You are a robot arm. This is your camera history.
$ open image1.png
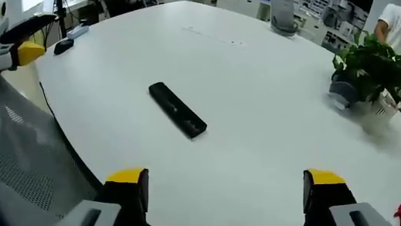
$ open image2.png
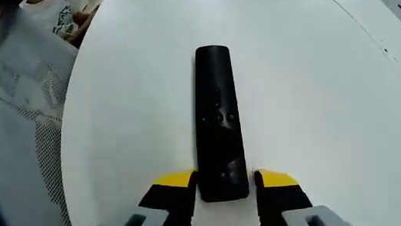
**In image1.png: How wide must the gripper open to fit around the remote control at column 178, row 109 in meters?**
I'd put it at 0.040 meters.

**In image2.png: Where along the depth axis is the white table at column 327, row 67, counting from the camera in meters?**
It's 0.183 meters away.

